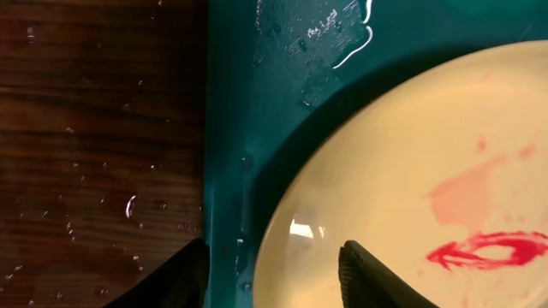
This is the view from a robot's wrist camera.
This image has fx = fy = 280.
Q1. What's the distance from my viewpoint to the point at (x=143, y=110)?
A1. That's 10.3 cm.

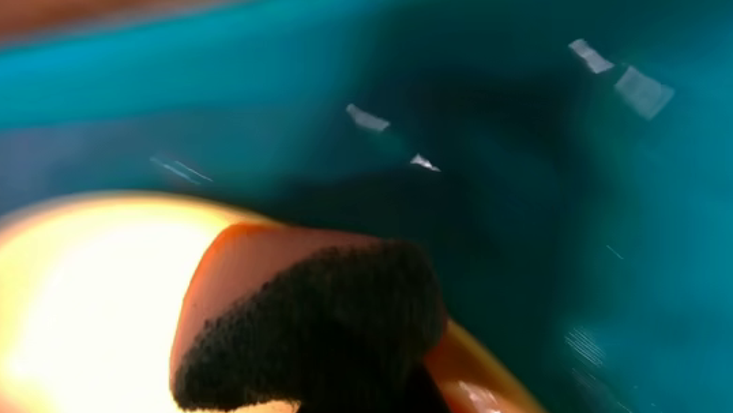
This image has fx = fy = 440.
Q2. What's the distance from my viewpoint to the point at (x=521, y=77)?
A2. That's 8.6 cm.

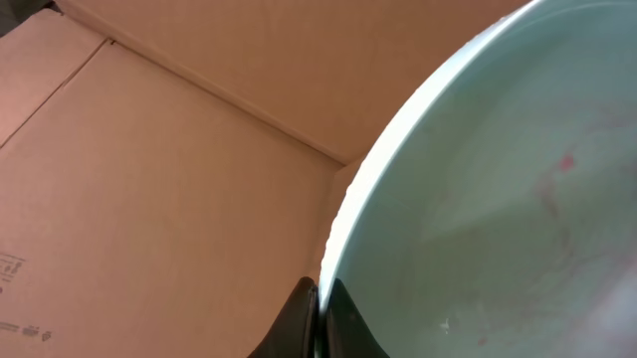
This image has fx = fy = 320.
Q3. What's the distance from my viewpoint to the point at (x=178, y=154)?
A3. That's 73.4 cm.

